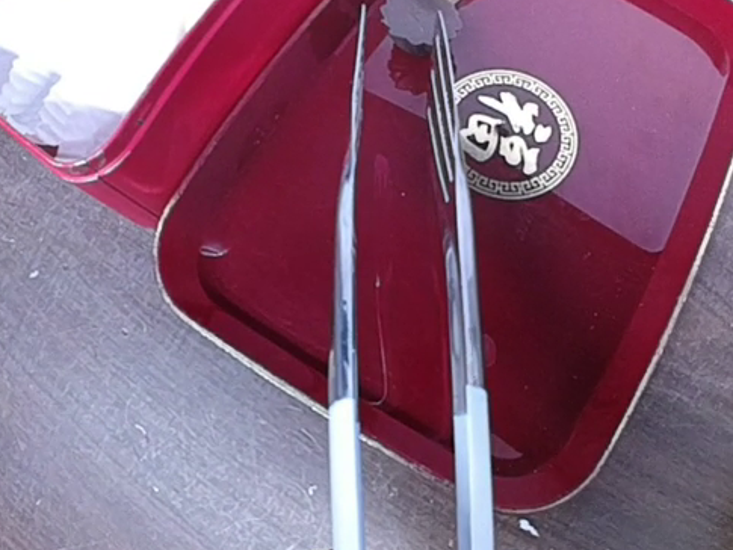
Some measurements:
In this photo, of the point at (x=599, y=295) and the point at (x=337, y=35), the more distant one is the point at (x=337, y=35).
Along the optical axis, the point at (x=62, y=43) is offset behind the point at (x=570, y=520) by 3.9cm.
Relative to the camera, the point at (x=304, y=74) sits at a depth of 19.2cm.
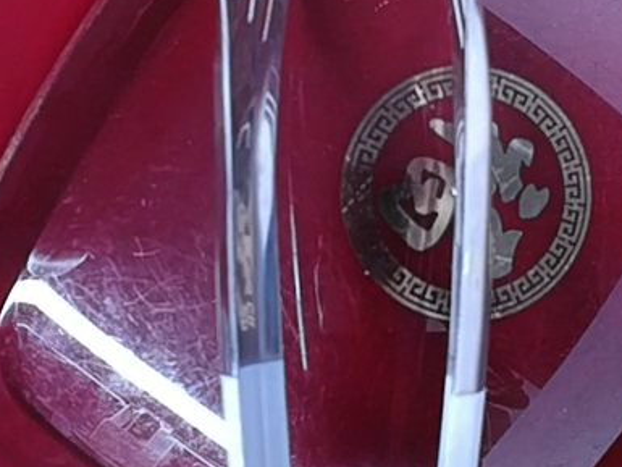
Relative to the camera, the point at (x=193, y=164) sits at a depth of 12.0cm.
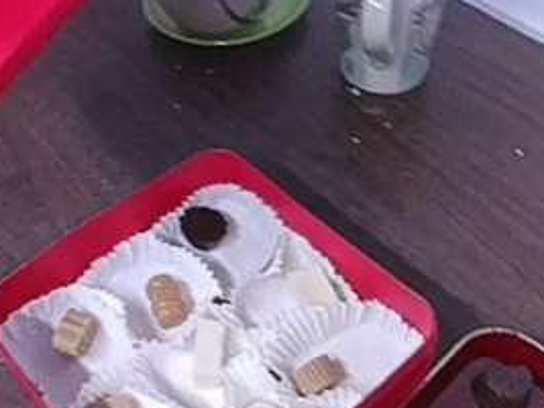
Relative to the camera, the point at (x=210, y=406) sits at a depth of 36.6cm.
